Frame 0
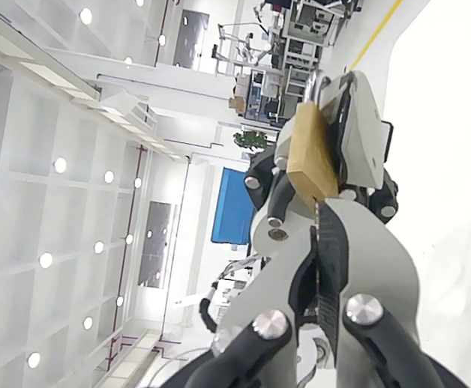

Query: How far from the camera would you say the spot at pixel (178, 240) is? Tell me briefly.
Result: 22.7 ft from the camera.
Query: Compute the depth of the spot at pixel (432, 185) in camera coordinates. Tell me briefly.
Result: Looks like 1.3 ft.
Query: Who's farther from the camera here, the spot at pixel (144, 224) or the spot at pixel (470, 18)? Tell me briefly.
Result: The spot at pixel (144, 224) is the more distant one.
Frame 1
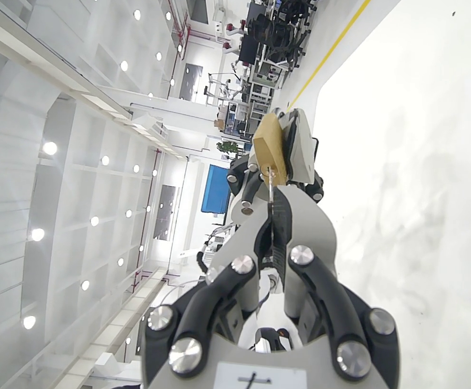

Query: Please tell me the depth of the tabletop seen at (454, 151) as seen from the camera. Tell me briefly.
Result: Maybe 0.6 ft.
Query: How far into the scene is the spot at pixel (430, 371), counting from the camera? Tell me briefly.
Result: Close to 0.6 ft.
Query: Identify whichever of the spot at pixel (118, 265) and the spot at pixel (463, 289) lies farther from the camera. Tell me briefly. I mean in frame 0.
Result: Farther: the spot at pixel (118, 265)
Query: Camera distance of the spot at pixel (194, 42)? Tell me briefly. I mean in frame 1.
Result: It's about 21.9 ft away.
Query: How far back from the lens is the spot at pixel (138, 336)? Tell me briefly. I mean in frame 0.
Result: Maybe 22.7 ft.
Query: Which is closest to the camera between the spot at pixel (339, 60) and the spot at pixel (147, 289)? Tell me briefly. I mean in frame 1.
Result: I'd say the spot at pixel (339, 60).
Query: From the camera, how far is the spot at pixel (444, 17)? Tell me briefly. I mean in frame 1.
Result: I'd estimate 0.7 ft.
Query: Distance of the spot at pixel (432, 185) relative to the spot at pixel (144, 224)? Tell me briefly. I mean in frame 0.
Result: approx 22.4 ft
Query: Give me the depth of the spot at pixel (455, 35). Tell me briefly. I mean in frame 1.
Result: Estimated at 0.7 ft.
